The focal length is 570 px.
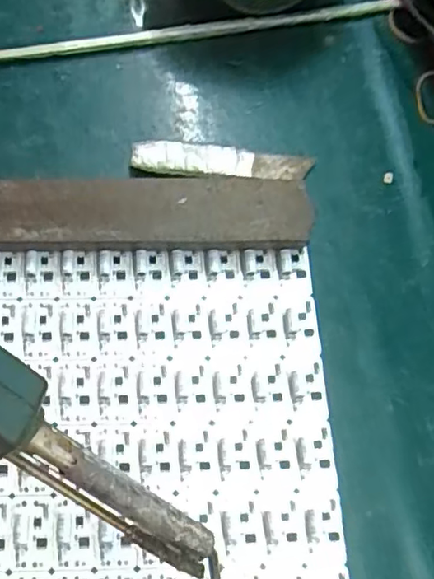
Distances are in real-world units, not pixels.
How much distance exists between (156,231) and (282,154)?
10.0cm

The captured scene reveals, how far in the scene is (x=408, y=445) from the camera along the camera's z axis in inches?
11.74

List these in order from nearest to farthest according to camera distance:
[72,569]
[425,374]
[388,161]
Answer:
[72,569] → [425,374] → [388,161]

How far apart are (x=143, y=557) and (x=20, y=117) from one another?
0.266 m

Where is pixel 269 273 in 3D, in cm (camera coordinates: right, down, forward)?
(2.7, -0.5, 33.0)

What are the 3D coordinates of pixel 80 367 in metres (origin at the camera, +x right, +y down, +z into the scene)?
(-0.071, 0.042, 0.286)

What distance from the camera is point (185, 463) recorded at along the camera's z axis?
26.7 cm

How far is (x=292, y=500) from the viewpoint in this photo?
0.894 ft

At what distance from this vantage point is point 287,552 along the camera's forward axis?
261 millimetres

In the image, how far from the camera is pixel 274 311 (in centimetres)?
31.8

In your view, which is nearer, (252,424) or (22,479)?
(22,479)

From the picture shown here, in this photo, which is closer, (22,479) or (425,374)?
(22,479)

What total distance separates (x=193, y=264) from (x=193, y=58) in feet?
0.481

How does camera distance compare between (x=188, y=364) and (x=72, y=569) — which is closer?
(x=72, y=569)

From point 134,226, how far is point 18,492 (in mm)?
149

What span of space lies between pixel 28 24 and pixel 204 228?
7.50 inches

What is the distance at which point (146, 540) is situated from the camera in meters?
0.204

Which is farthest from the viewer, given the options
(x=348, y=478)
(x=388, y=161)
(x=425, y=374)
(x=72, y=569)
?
(x=388, y=161)

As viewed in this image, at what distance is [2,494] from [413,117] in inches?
12.83

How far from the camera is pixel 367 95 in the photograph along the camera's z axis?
39.3 cm

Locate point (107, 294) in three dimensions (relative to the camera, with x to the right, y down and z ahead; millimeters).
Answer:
(-60, 5, 307)

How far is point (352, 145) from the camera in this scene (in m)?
0.376

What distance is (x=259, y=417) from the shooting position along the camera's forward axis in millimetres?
290
